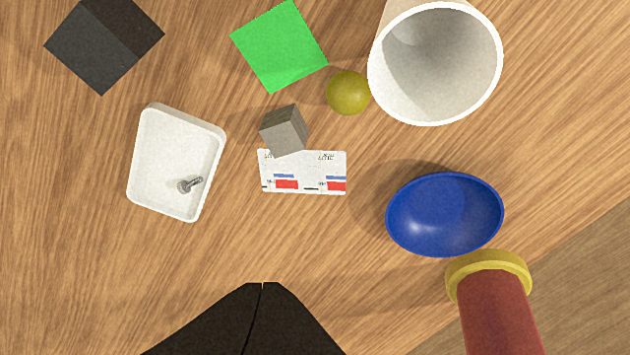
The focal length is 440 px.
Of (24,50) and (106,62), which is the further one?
(24,50)

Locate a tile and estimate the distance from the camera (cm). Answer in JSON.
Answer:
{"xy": [280, 46], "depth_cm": 35.2}

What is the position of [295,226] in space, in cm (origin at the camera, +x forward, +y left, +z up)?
(47.9, 2.1, -5.4)

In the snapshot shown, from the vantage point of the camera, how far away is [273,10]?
33.5cm

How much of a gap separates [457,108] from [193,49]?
222mm

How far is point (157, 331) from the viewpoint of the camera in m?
0.646

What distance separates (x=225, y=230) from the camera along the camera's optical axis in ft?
1.625

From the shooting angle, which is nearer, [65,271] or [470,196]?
[470,196]

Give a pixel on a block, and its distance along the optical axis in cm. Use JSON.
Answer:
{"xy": [284, 131], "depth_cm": 36.8}

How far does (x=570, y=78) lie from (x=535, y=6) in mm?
69

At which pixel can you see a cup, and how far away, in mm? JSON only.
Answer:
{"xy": [433, 60], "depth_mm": 317}

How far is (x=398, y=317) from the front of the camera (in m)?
0.561

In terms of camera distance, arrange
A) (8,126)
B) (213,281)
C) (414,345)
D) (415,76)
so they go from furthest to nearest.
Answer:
(414,345) > (213,281) > (8,126) > (415,76)

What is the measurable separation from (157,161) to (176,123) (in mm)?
55

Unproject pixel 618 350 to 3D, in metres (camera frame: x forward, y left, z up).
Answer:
(1.944, -1.356, -0.771)

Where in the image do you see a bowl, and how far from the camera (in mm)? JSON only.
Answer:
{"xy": [444, 214], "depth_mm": 440}

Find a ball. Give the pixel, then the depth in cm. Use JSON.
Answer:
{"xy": [347, 93], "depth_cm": 33.6}

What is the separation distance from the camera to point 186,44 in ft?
1.188

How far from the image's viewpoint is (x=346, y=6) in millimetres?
329

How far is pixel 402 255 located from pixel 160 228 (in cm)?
27.9

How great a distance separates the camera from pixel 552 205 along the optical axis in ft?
1.391

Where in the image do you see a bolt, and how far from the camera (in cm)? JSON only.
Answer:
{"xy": [187, 185], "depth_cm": 44.3}

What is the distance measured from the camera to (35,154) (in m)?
0.455
